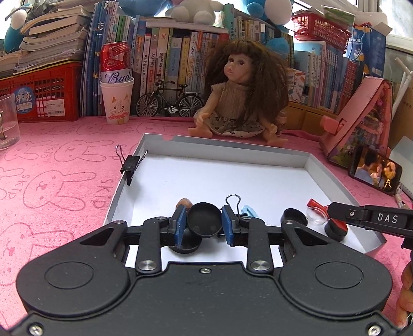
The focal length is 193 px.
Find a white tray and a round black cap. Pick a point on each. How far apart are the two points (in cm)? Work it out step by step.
White tray: pixel (320, 170), depth ≈ 29.5 cm
Round black cap: pixel (204, 219), depth ≈ 15.9 cm
Difference in the image plane ≈ 20.6 cm
Depth difference = 29.5 − 15.9 = 13.6 cm
Straight-line distance = √(difference in the image plane² + depth difference²) = √(20.6² + 13.6²) = 24.7 cm
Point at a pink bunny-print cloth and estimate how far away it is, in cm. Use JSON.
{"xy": [59, 165], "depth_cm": 23.0}
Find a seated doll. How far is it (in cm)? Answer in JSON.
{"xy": [241, 98], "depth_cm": 39.1}
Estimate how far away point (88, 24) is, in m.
0.309
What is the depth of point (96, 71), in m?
0.366
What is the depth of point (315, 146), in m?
0.468
